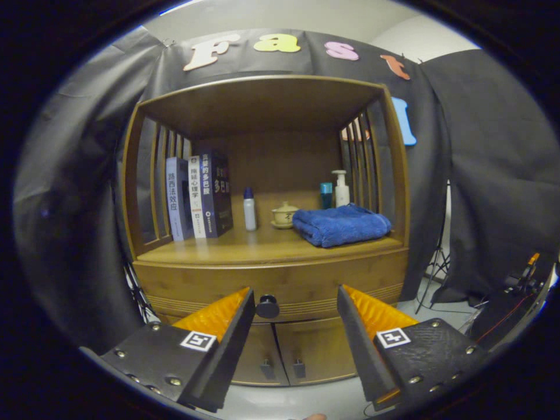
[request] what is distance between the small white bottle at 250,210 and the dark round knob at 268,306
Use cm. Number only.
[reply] 34.1
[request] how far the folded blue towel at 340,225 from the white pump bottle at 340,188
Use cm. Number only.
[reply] 26.3
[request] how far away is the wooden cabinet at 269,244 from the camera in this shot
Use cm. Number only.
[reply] 38.1
